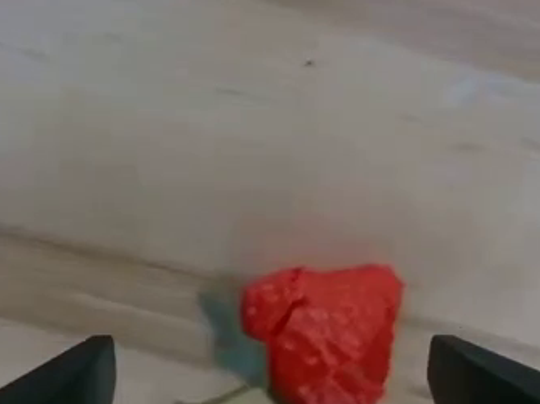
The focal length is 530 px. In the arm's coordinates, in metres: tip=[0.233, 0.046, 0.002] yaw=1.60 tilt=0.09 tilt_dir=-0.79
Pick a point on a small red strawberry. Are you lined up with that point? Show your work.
Small red strawberry: at (321, 364)
Where the gripper would land: (290, 359)
Gap right in the picture ≈ 0.005 m
Gap up in the picture ≈ 0.003 m
Picture right, in the arm's axes = (cos(yaw), sin(yaw)) = (cos(1.60), sin(1.60)) = (-0.029, 1.000)
Picture up, in the arm's axes = (-sin(yaw), cos(yaw)) = (-1.000, -0.029)
Move = gap right × picture right + gap up × picture up = 0.005 × (-0.029, 1.000) + 0.003 × (-1.000, -0.029) = (-0.003, 0.005) m
New position = tip + move = (0.233, 0.046) + (-0.003, 0.005) = (0.230, 0.051) m
Length of the move = √((-0.003)² + 0.005²) = 0.006 m
Lined up (within 0.02 m)? 0.006 < 0.02, so yes
